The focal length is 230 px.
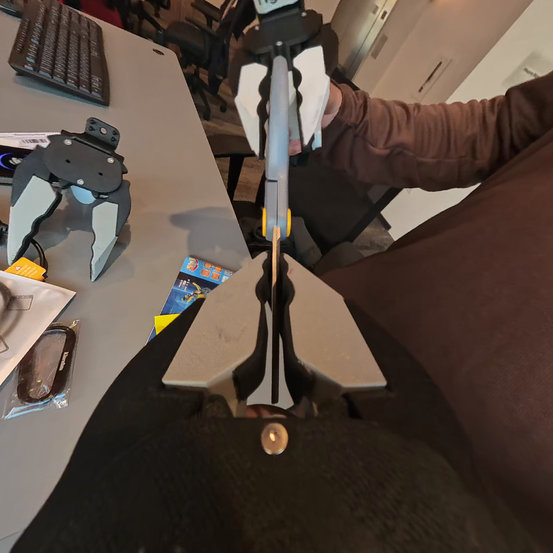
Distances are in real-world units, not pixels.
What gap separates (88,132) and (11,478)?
354mm

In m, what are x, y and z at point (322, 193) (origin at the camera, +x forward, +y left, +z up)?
(0.847, -0.167, 0.301)

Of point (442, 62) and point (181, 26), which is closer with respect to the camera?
point (181, 26)

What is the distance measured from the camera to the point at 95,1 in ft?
6.604

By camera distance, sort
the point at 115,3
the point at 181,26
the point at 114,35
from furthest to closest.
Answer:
the point at 115,3 > the point at 181,26 > the point at 114,35

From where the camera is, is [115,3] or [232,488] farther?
[115,3]

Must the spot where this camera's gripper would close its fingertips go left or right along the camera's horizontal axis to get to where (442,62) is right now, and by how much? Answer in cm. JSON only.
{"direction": "right", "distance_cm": 205.9}

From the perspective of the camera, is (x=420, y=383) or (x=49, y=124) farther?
(x=49, y=124)

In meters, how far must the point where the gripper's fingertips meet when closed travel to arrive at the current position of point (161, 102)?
0.717

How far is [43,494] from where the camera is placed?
190mm

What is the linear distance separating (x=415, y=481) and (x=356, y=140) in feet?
1.180

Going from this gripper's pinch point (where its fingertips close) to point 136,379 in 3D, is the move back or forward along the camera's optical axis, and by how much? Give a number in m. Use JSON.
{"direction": "back", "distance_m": 0.087}

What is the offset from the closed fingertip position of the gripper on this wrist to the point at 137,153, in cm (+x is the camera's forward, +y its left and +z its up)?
(31.6, 27.9, 23.2)

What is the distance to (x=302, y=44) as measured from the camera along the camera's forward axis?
0.201 metres

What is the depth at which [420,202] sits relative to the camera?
7.502 feet

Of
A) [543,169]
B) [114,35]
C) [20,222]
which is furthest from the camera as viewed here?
[114,35]

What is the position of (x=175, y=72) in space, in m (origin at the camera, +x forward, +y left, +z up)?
(0.760, 0.331, 0.668)

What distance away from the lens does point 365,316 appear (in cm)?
8.7

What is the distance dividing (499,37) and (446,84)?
19.22 inches

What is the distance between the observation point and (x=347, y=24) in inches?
168.76

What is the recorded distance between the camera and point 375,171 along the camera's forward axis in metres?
0.347

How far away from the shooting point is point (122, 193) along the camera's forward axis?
0.293m

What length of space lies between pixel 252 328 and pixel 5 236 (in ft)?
1.272

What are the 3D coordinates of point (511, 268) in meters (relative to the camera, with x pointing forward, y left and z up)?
(0.181, -0.184, 0.007)

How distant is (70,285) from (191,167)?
349mm

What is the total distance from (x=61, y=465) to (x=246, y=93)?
0.355 metres

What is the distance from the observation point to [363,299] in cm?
29.2
